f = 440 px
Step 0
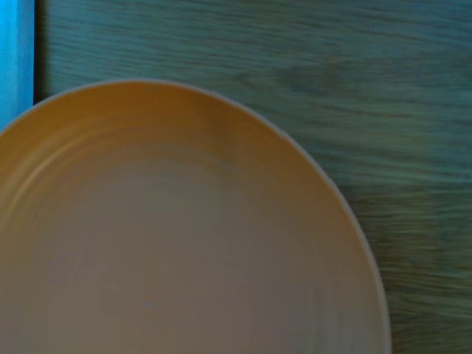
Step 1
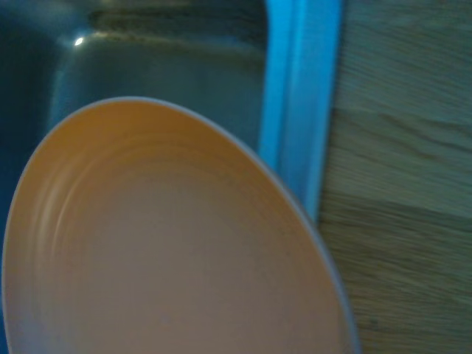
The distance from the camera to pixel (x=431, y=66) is 278 mm.
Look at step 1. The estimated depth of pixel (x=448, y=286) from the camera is 274 mm.
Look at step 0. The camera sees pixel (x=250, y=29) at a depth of 211 mm.
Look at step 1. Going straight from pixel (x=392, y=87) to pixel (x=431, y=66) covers 26 mm.
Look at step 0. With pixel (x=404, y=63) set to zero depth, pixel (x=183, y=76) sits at 32 mm.
